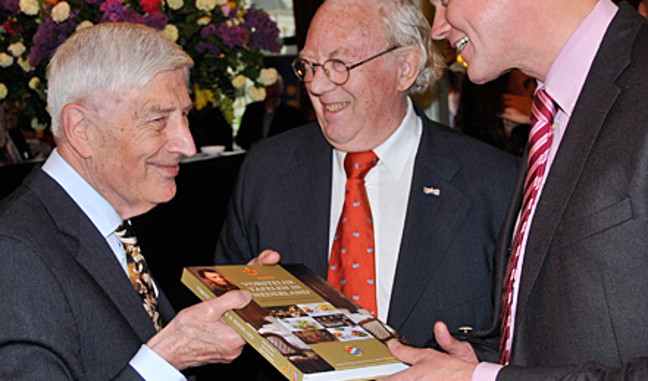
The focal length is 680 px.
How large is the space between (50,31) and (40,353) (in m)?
2.27

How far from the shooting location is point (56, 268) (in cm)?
145

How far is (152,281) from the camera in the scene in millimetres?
1856

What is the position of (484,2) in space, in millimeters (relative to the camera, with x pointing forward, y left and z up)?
(1459, -343, 403)

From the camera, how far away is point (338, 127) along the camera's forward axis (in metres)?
2.04

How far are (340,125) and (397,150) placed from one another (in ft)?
0.65

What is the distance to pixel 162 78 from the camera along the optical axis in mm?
1654

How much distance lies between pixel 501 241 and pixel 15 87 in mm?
2855

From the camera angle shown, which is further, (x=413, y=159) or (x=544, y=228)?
(x=413, y=159)

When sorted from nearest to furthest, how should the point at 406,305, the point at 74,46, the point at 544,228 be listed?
1. the point at 544,228
2. the point at 74,46
3. the point at 406,305

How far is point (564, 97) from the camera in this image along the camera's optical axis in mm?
1402

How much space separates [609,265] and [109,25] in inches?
48.0

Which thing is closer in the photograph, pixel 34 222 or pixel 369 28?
pixel 34 222

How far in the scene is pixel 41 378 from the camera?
1.33m

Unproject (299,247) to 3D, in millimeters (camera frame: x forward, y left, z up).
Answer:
(2045, 74, -170)

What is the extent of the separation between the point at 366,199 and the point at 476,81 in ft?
1.93

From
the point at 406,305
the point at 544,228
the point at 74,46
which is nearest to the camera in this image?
the point at 544,228

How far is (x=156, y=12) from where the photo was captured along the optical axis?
3.33 metres

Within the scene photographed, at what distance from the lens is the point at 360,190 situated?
6.65 ft

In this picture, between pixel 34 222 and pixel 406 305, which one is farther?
pixel 406 305

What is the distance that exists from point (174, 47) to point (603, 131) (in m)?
1.02

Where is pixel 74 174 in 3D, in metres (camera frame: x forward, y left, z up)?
(1.64, 0.60, 0.04)

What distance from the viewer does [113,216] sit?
170 centimetres
